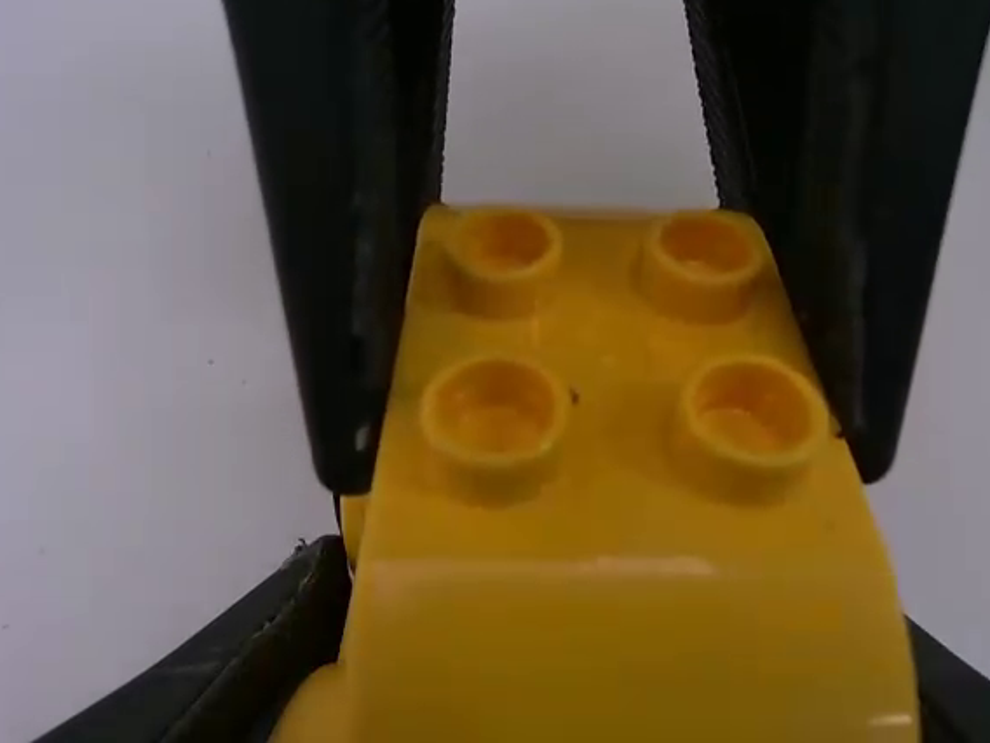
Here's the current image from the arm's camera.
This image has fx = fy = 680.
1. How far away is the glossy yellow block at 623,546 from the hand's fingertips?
54 millimetres
